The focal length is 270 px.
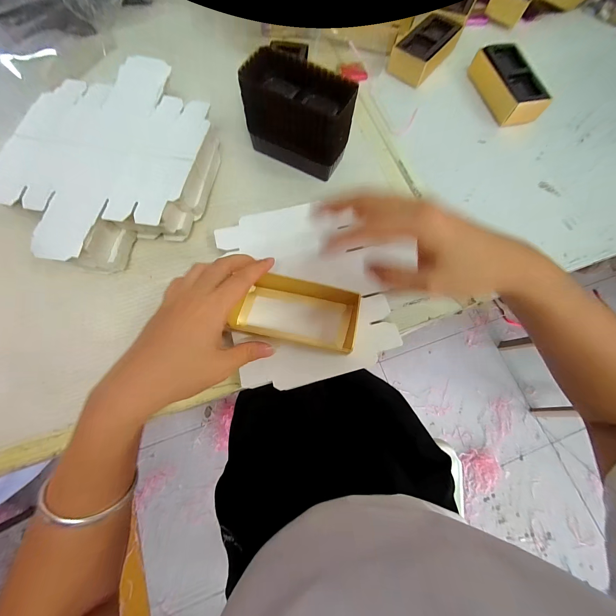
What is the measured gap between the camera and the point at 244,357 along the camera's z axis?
222 millimetres

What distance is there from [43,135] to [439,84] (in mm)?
504

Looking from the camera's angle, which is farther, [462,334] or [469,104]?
[462,334]

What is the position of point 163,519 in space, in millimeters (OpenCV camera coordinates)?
(-445, 655, 827)

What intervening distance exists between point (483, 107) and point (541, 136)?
0.089m

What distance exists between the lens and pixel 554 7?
1.543 ft

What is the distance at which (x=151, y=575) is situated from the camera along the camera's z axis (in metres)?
0.784

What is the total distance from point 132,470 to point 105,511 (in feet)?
0.087

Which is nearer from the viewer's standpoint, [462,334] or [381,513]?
[381,513]

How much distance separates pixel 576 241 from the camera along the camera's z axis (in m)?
0.324

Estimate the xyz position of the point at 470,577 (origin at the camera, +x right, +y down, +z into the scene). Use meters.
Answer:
(0.122, 0.203, 0.202)

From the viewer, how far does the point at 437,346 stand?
101.6 cm

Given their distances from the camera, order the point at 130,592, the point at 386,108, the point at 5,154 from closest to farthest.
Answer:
the point at 5,154 < the point at 386,108 < the point at 130,592

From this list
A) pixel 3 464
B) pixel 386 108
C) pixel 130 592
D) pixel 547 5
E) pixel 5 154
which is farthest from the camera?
pixel 130 592

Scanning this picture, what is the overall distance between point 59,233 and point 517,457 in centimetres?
128.4

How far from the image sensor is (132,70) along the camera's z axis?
12.24 inches

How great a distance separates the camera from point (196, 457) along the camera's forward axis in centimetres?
89.4

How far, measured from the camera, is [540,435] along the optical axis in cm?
91.3

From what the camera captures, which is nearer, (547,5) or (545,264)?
(545,264)

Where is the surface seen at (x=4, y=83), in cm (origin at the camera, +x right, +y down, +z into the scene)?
(-38.9, -28.8, 34.4)

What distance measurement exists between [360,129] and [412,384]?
2.937 feet

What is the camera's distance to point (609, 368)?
0.649 ft

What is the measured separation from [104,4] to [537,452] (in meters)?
1.492
